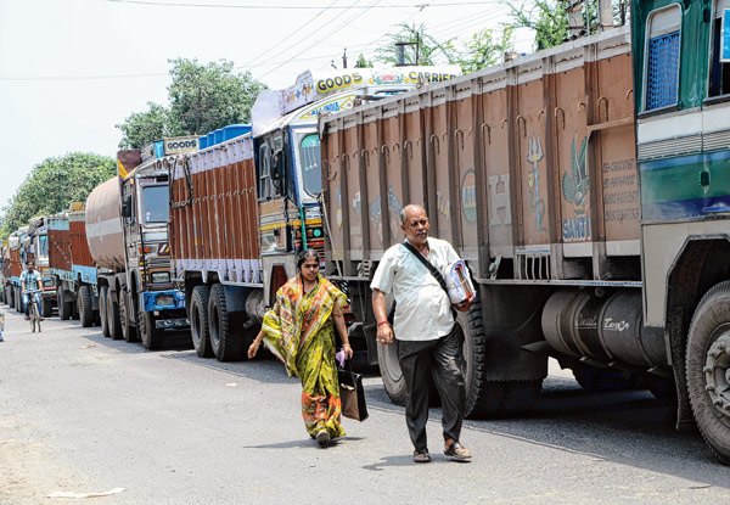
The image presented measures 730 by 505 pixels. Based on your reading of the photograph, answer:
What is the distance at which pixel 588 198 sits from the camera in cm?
882

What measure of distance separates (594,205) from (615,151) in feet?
1.36

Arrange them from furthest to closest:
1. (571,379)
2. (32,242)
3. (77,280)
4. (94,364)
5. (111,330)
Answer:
(32,242), (77,280), (111,330), (94,364), (571,379)

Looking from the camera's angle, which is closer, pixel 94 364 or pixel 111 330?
pixel 94 364

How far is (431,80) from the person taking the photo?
16016 millimetres

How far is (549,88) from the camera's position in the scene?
929 centimetres

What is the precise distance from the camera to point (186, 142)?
2414 cm

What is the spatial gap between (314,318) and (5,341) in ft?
66.0

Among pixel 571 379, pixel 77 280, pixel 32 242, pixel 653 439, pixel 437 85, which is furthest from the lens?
pixel 32 242

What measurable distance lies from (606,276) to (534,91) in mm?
1675

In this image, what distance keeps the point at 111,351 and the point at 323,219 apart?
10173 mm

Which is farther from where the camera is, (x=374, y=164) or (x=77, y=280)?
(x=77, y=280)

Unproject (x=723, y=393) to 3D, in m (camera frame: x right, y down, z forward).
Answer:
(2.11, 0.83, 7.41)

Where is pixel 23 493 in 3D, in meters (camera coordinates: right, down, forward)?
(-2.28, 1.61, 8.39)

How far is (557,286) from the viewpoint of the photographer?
9.79 m

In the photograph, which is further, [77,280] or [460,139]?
[77,280]

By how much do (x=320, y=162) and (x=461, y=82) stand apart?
164 inches

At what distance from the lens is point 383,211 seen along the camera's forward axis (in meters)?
12.2

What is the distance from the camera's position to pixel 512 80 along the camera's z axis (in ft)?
32.3

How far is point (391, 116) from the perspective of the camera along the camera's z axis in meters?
12.1

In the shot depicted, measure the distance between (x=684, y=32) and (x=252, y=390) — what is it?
26.4ft

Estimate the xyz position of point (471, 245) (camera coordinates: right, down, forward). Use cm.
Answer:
(90, -6, 1059)

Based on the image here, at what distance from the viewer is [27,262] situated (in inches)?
1842
